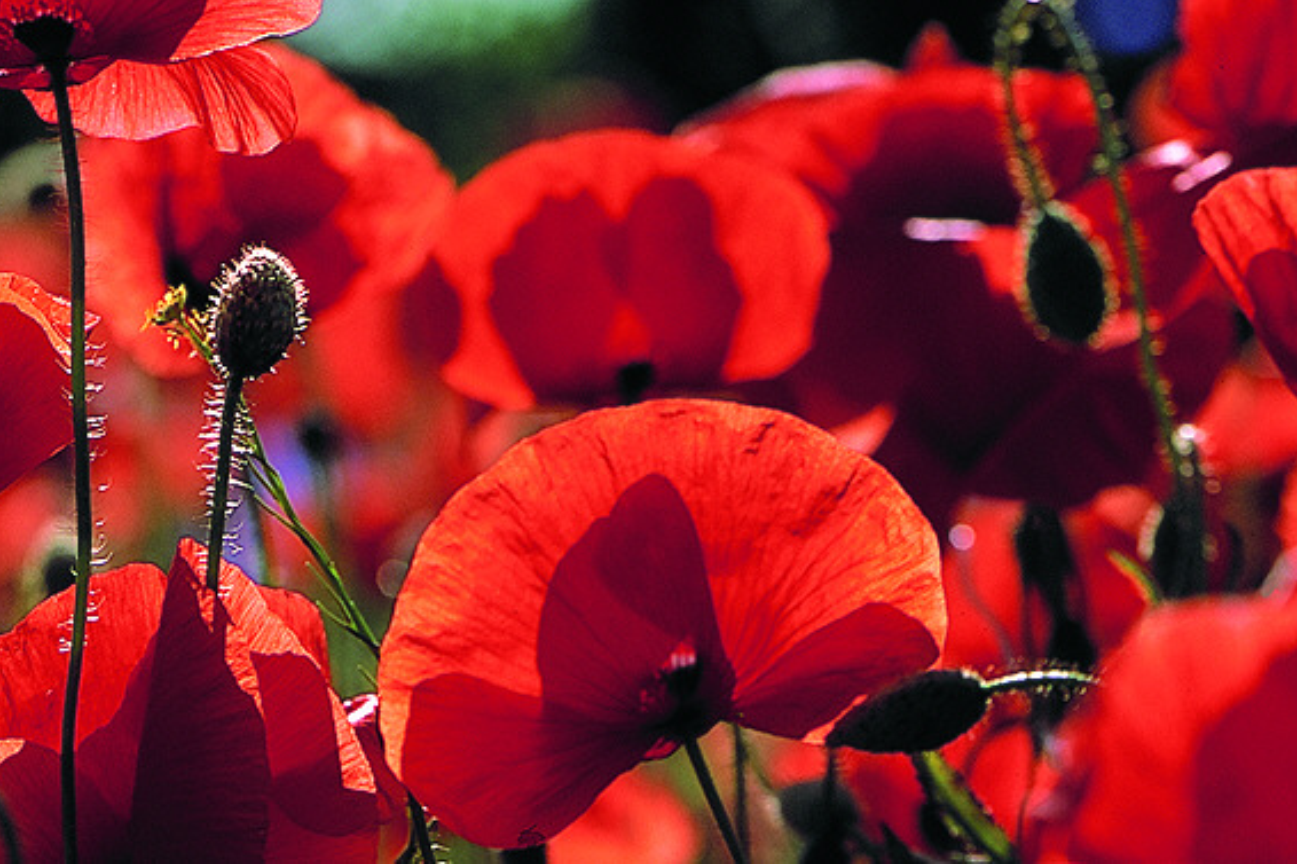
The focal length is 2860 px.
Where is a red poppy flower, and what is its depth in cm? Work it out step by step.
Pixel: (645, 608)
Edges: (383, 709), (910, 503)
Size in pixels = sqrt((910 - 383)^2 + (709 - 503)^2) = 566 px
Physical size: about 6.9 cm
Distance from the camera = focal length * physical size / size in pixels = 2860 * 6.9 / 566 = 34.9 cm
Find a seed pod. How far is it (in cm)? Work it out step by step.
Pixel: (915, 713)
Edges: (826, 741), (988, 690)
Size in pixels = sqrt((988 - 826)^2 + (741 - 690)^2) = 170 px
Physical size: about 2.0 cm
Distance from the camera = focal length * physical size / size in pixels = 2860 * 2.0 / 170 = 33.6 cm
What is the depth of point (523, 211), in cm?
47.2
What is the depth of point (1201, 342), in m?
0.483
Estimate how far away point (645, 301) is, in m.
0.464
